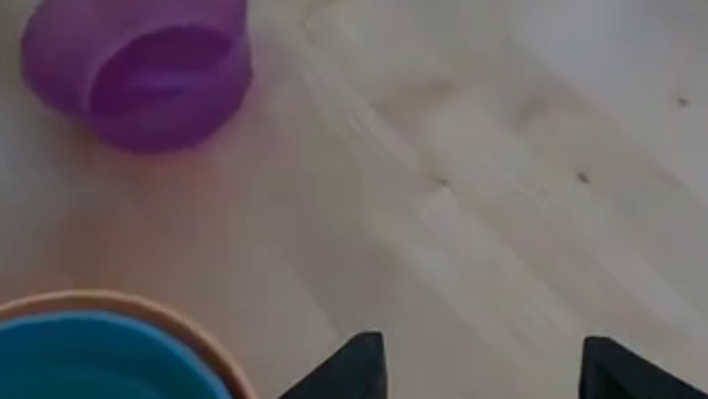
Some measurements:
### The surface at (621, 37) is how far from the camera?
38.2 cm.

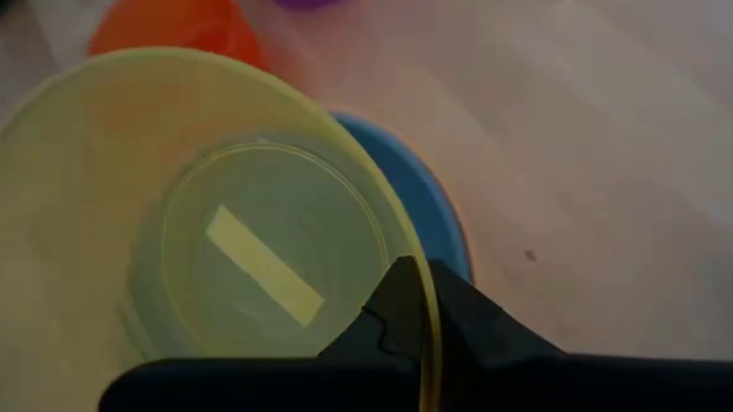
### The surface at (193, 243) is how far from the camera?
14.8 cm.

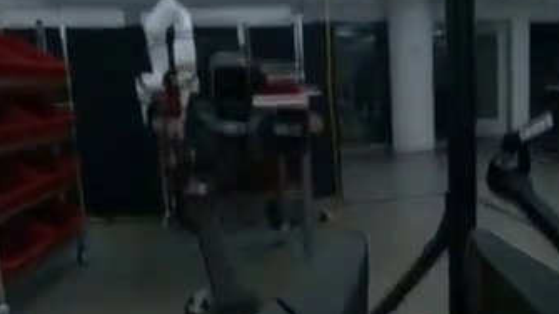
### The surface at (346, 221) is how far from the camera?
413.9 cm.

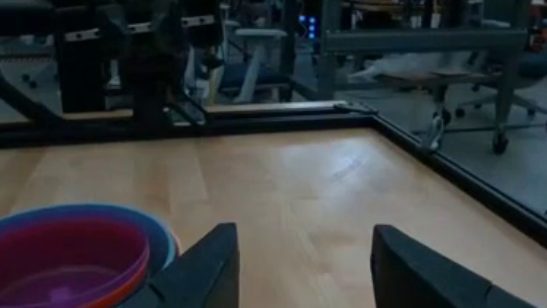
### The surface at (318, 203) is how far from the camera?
53.6 cm.

